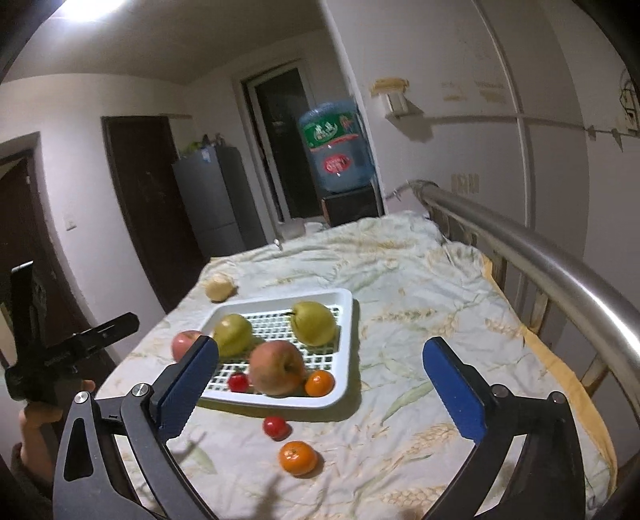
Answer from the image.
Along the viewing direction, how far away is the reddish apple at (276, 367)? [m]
0.27
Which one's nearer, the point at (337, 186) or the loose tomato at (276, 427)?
loose tomato at (276, 427)
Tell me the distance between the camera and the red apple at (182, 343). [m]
0.35
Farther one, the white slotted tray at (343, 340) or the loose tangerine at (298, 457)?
white slotted tray
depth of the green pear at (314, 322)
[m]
0.35
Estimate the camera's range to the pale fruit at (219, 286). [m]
0.61
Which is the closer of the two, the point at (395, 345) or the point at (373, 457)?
point at (373, 457)
